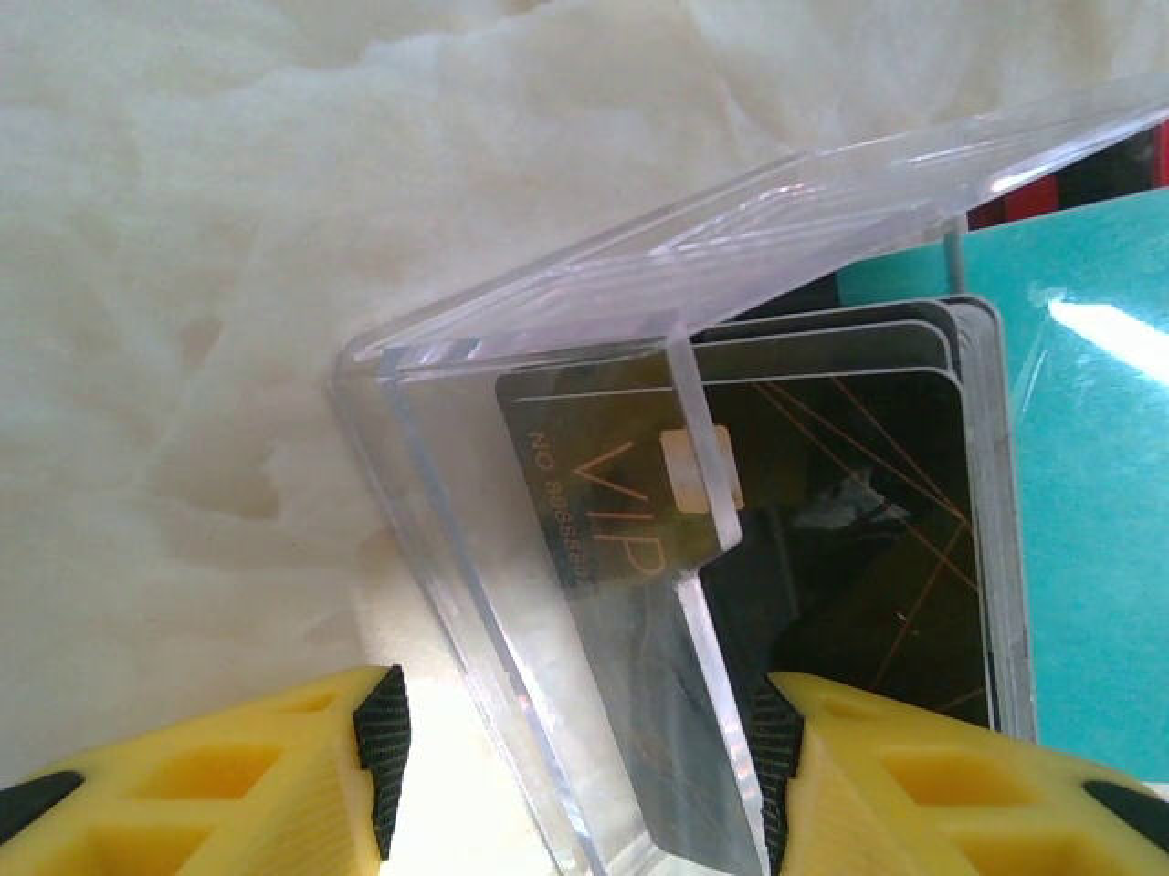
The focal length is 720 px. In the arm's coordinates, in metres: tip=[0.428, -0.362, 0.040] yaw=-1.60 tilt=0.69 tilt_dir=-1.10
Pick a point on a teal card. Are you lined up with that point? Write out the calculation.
Teal card: pixel (1096, 457)
Going straight down, the gripper lands at: (498, 649)
Gap right in the image ≈ 0.046 m
Gap up in the image ≈ 0.034 m
Image right, in the arm's axes = (cos(yaw), sin(yaw)) = (cos(-1.60), sin(-1.60)) = (-0.029, -1.000)
Image up, in the arm's axes = (-sin(yaw), cos(yaw)) = (1.000, -0.029)
Move = gap right * image right + gap up * image up = 0.046 * (-0.029, -1.000) + 0.034 * (1.000, -0.029) = (0.033, -0.047) m
Target = tip + move = (0.428, -0.362) + (0.033, -0.047) = (0.461, -0.409) m
Distance to move = sqrt(0.033^2 + (-0.047)^2) = 0.057 m
Lined up (within 0.02 m)? 0.057 >= 0.02, so no
